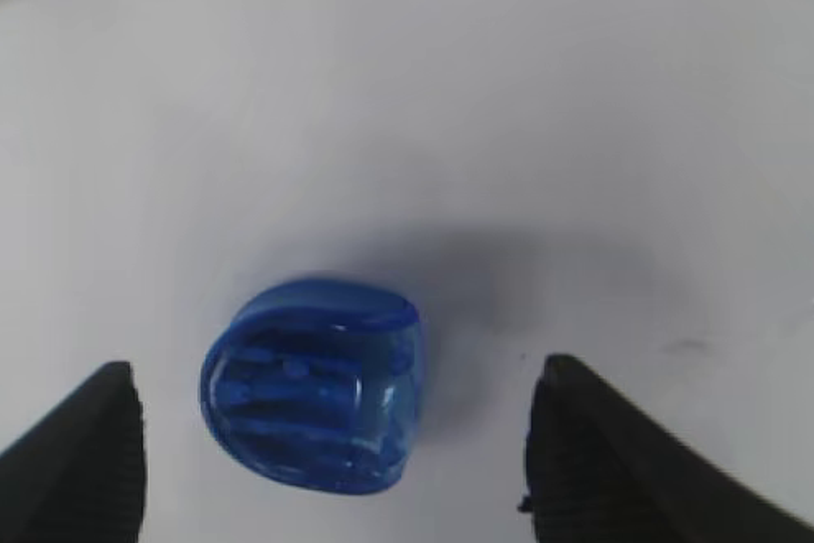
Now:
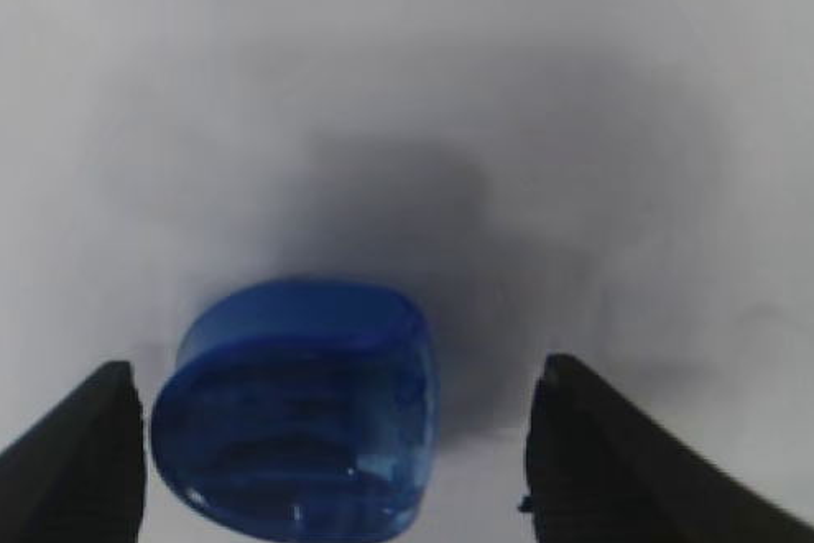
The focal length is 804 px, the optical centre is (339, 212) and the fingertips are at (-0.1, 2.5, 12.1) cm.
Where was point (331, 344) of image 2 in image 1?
[344, 319]
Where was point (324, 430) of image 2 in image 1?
[334, 395]
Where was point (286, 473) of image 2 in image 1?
[303, 427]
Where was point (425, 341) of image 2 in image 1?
[417, 331]
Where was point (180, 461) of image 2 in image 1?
[223, 408]
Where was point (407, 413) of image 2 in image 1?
[398, 384]
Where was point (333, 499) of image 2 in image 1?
[337, 453]
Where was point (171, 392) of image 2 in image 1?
[220, 347]
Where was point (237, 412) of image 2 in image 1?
[270, 371]
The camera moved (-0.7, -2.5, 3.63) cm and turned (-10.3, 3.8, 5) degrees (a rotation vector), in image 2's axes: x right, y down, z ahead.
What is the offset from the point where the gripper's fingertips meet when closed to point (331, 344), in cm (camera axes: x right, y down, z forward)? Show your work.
Match in image 1: (344, 319)
Lens distortion: small
With the camera's turn undone = (344, 319) rotated by (10.3, -3.8, -5) degrees = (294, 175)
Parallax in y = 175 - 344 = -169 px
Pixels from centre = 175 - 212 = -37 px
Depth = (focal length * move down - pixels from centre * move ahead) / parallax = (804 * (-2.5) - (-37) * 3.63) / (-169) = (-2010 - (-134.31)) / (-169) = -1875.69 / (-169) = 11.1 cm
Right of the camera = (x - centre x) * depth / focal length = (331 - 339) * 11.1 / 804 = -0.1 cm
Down from the camera = (y - centre y) * depth / focal length = (344 - 212) * 11.1 / 804 = 1.8 cm
From the fingertips = (right, down, depth) - fingertips = (-0.1, 1.8, 11.1) - (-0.1, 2.5, 12.1) = (0.0, -0.7, -1.0) cm
Between the fingers? maybe
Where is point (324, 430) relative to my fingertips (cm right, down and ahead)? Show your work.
Match in image 1: (334, 395)
Lens distortion: small
With the camera's turn undone = (334, 395) rotated by (10.3, -3.8, -5) degrees = (291, 250)
Parallax in y = 250 - 430 = -180 px
Pixels from centre = 250 - 212 = 38 px
Depth = (focal length * move down - pixels from centre * move ahead) / parallax = (804 * (-2.5) - 38 * 3.63) / (-180) = (-2010 - 137.94) / (-180) = -2147.94 / (-180) = 11.9 cm
Right of the camera = (x - centre x) * depth / focal length = (324 - 339) * 11.9 / 804 = -0.2 cm
Down from the camera = (y - centre y) * depth / focal length = (430 - 212) * 11.9 / 804 = 3.2 cm
From the fingertips = (right, down, depth) - fingertips = (-0.2, 3.2, 11.9) - (-0.1, 2.5, 12.1) = (-0.1, 0.7, -0.2) cm
Between the fingers? yes
